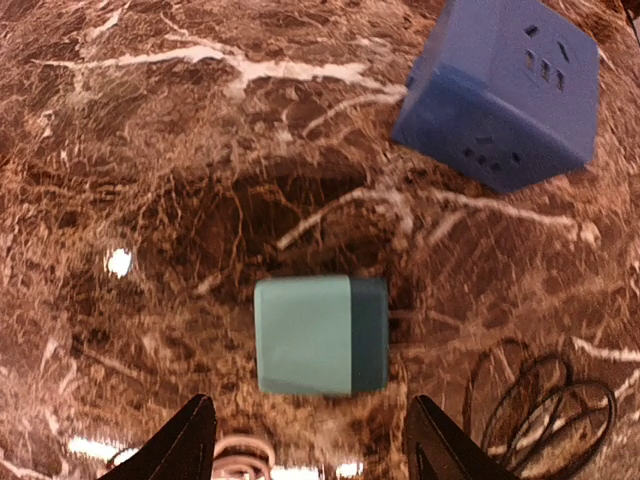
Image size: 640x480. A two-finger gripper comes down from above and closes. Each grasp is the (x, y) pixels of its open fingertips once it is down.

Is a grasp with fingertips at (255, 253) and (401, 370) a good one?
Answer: Yes

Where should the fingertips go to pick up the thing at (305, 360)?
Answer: [[235, 327], [403, 324]]

